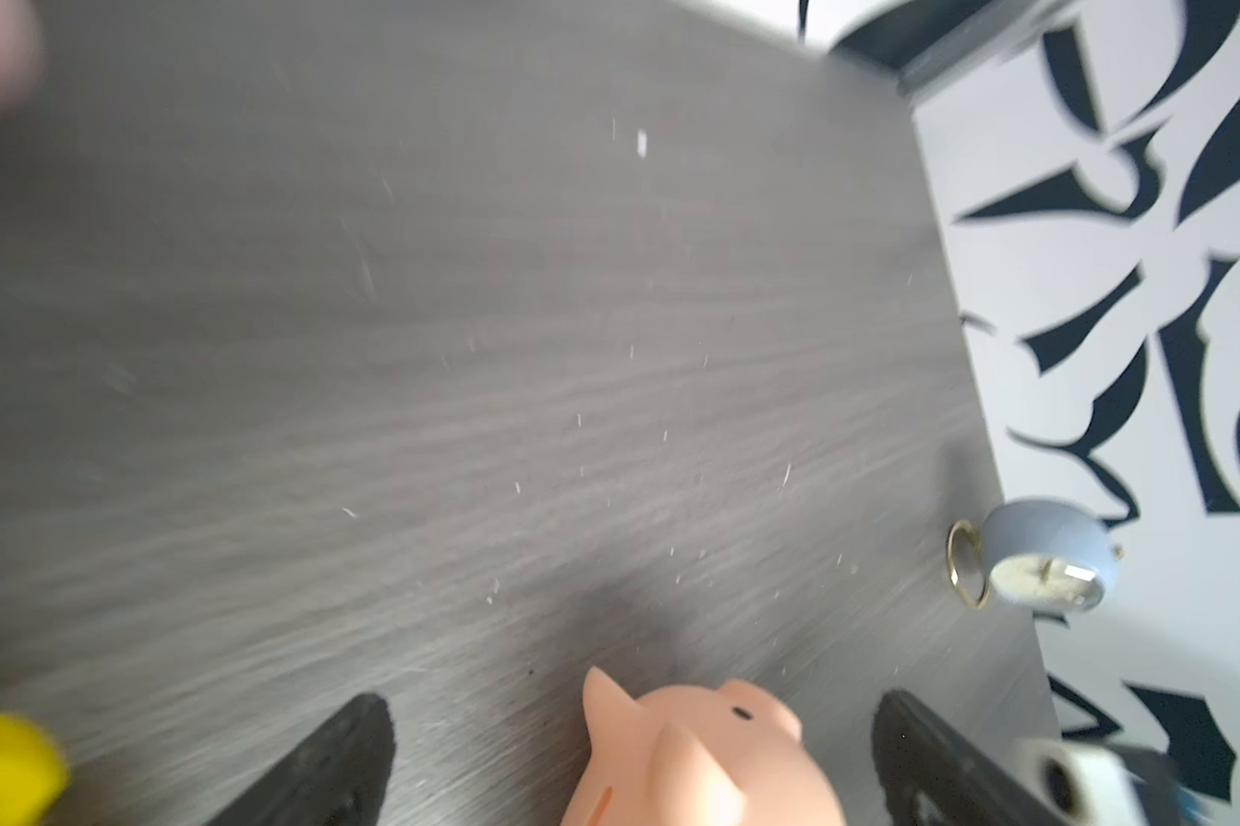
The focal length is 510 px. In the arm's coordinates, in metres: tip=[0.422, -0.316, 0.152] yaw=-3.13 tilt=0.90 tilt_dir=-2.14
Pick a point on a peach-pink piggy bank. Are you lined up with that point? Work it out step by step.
Peach-pink piggy bank: pixel (699, 799)
Spot straight below the gripper: (434, 645)
Gap right in the picture ≈ 0.060 m
Gap up in the picture ≈ -0.038 m
Picture right, in the arm's axes = (cos(yaw), sin(yaw)) = (cos(-3.13), sin(-3.13)) = (-1.000, -0.012)
Picture up, in the arm's axes = (-sin(yaw), cos(yaw)) = (0.012, -1.000)
Move = gap right · picture right + gap up · picture up = 0.060 · (-1.000, -0.012) + (-0.038) · (0.012, -1.000) = (-0.060, 0.037) m
Target = tip + move = (0.422, -0.316) + (-0.060, 0.037) = (0.362, -0.279) m
Length of the move = √((-0.060)² + 0.037²) = 0.070 m
Lined up (within 0.02 m)? 0.070 ≥ 0.02, so no
